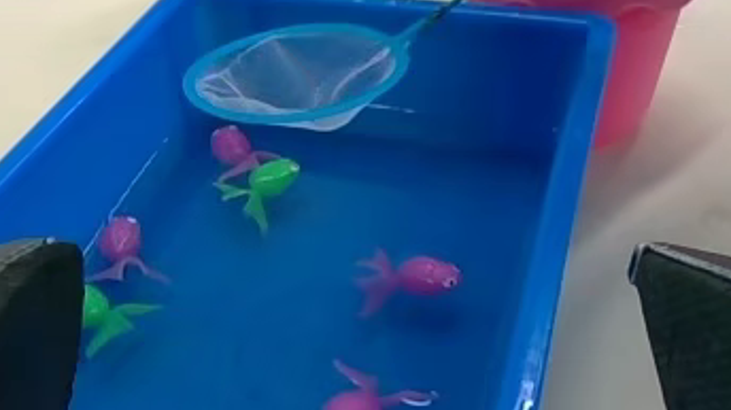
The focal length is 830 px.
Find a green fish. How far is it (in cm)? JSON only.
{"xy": [268, 179], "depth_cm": 35.4}
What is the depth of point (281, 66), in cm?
34.5
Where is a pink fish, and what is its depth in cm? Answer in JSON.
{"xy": [421, 275], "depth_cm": 30.3}
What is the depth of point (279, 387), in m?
0.279
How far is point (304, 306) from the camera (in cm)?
30.7
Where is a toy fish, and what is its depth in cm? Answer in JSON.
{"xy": [117, 243], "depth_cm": 32.8}
